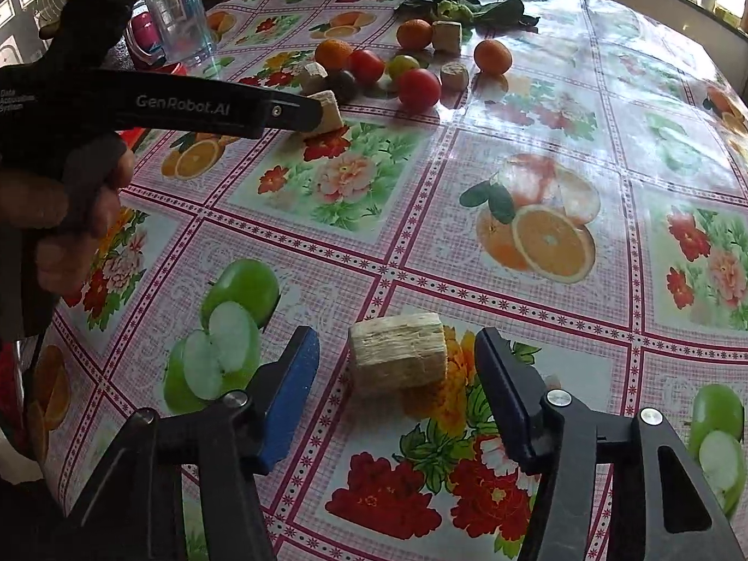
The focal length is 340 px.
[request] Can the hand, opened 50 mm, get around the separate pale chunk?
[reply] yep
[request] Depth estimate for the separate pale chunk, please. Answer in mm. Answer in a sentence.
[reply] The distance between the lens and the separate pale chunk is 109 mm.
